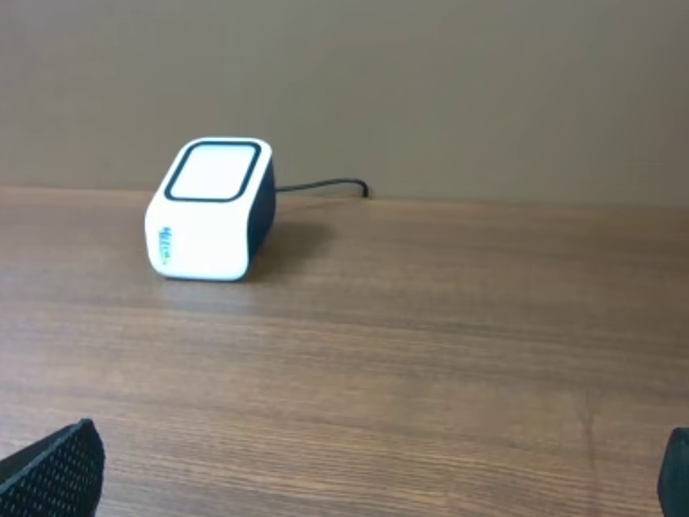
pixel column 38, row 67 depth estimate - 64 centimetres
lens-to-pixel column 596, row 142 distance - 55 centimetres
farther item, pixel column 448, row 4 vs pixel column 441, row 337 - Pixel column 448, row 4
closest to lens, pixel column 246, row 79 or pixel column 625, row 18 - Pixel column 625, row 18
